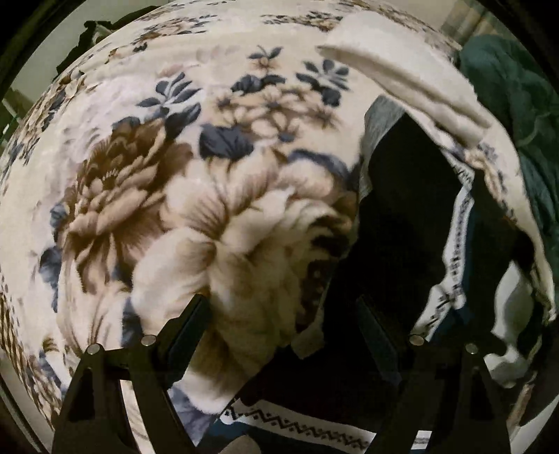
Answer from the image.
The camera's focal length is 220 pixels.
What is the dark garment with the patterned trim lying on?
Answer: a floral fabric
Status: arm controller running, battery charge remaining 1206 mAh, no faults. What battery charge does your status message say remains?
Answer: 1206 mAh
Tell me which of point <295, 243> and the cream cloth at <412, 84> is more distant from the lens.
Answer: the cream cloth at <412, 84>
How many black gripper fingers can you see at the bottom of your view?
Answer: There are two black gripper fingers.
Farther one, point <126, 140> or point <224, 417>?
Answer: point <126, 140>
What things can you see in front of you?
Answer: floral fabric, dark garment with patterned trim, plain cream cloth, dark green cloth, black gripper fingers
